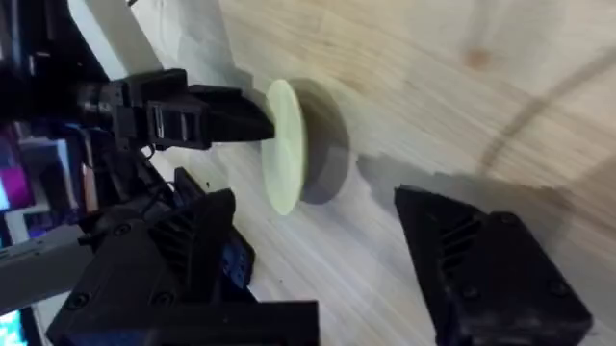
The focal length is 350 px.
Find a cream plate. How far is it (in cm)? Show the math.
Pixel: (286, 145)
Endpoints: (284, 80), (284, 214)
Size in the image = 214 - 80 = 134 px
Actual size ~ 11.2 cm
Depth = focal length * actual size / size in the image = 350 * 11.2 / 134 = 29.3 cm
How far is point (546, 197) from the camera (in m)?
0.183
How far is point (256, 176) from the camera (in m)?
0.385
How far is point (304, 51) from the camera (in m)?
0.288
